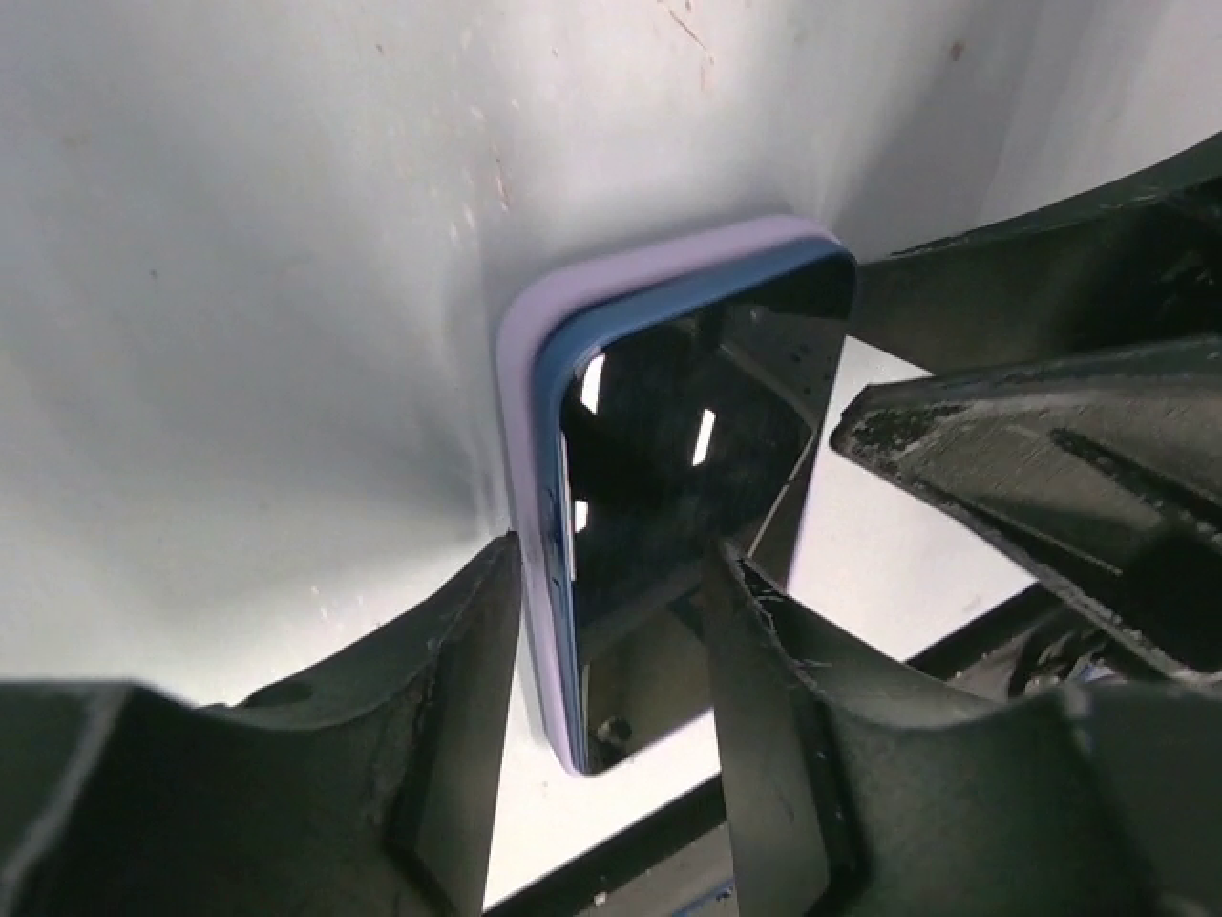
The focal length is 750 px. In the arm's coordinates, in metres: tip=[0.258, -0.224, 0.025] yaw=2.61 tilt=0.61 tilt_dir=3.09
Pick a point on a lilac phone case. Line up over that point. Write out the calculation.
Lilac phone case: at (596, 281)
Spot straight below the gripper: (606, 551)
Error right in the image ≈ 0.005 m
Error up in the image ≈ 0.052 m
Image right, in the arm's axes = (cos(yaw), sin(yaw)) = (cos(2.61), sin(2.61)) = (-0.862, 0.507)
Image up, in the arm's axes = (-sin(yaw), cos(yaw)) = (-0.507, -0.862)
Move = error right · image right + error up · image up = 0.005 · (-0.862, 0.507) + 0.052 · (-0.507, -0.862) = (-0.031, -0.042) m
New position = tip + move = (0.258, -0.224) + (-0.031, -0.042) = (0.227, -0.266) m
Length of the move = √((-0.031)² + (-0.042)²) = 0.052 m
Lined up to begin with (within 0.02 m)? 0.052 ≥ 0.02, so no
